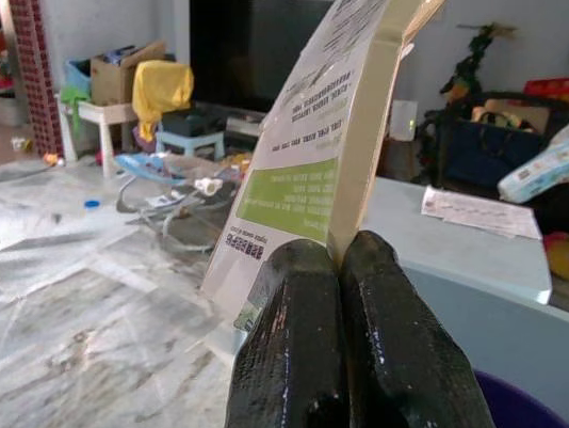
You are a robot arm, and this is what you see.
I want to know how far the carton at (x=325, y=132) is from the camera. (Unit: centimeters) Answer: About 11.7 cm from the camera.
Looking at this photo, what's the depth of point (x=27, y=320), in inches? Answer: Roughly 52.1 in.
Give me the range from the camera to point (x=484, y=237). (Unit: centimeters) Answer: Its depth is about 103.6 cm.
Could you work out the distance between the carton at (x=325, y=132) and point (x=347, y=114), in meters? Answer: 0.017 m or so.
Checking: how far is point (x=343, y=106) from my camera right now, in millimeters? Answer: The camera is 105 mm from point (x=343, y=106).
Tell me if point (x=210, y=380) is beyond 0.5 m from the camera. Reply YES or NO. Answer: YES
